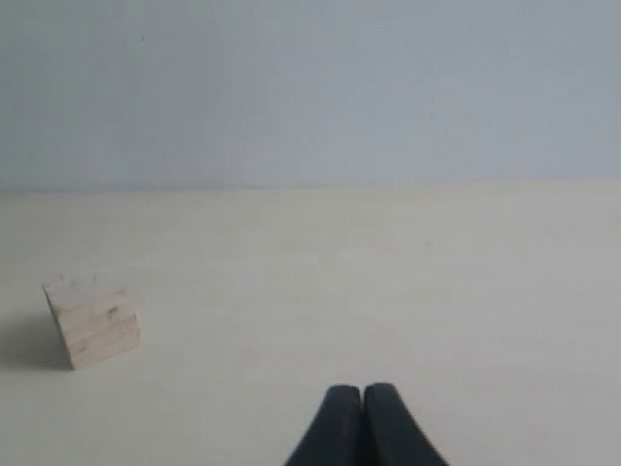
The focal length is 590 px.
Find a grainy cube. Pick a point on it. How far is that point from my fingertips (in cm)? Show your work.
Where the fingertips would meet: pixel (361, 430), depth ≈ 12.0 cm
Grainy cube: pixel (92, 320), depth ≈ 42.2 cm
Ahead = object depth - fingertip depth = 42.2 - 12.0 = 30.2 cm
Right of the fingertips ≈ -18.7 cm
Down from the fingertips ≈ 0.6 cm
Straight-line distance = √(ahead² + right² + down²) = √(30.2² + (-18.7)² + 0.6²) = 35.5 cm
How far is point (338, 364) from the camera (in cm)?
42.7
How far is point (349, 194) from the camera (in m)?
0.687
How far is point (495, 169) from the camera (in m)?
0.693
